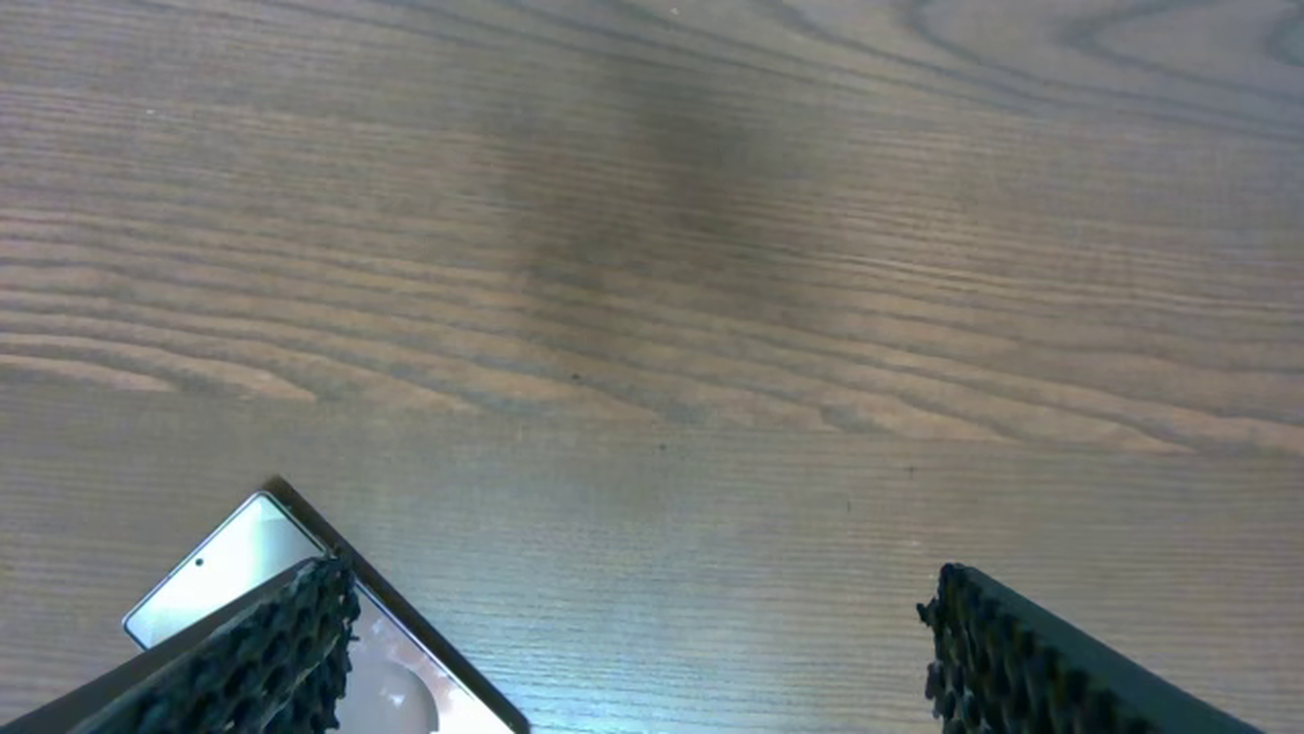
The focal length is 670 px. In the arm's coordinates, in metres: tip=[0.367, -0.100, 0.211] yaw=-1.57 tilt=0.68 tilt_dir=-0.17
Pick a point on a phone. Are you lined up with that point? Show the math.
Phone: pixel (418, 692)
Spot straight below the gripper: (589, 538)
Gap right in the image ≈ -0.070 m
Gap up in the image ≈ -0.064 m
Image right, in the arm's axes = (cos(yaw), sin(yaw)) = (cos(-1.57), sin(-1.57)) = (0.001, -1.000)
Image up, in the arm's axes = (-sin(yaw), cos(yaw)) = (1.000, 0.001)
Move = gap right · image right + gap up · image up = -0.070 · (0.001, -1.000) + (-0.064) · (1.000, 0.001) = (-0.064, 0.070) m
Target = tip + move = (0.367, -0.100) + (-0.064, 0.070) = (0.303, -0.030) m
Distance to move = √((-0.064)² + 0.070²) = 0.095 m
Lined up (within 0.02 m)? 0.095 ≥ 0.02, so no
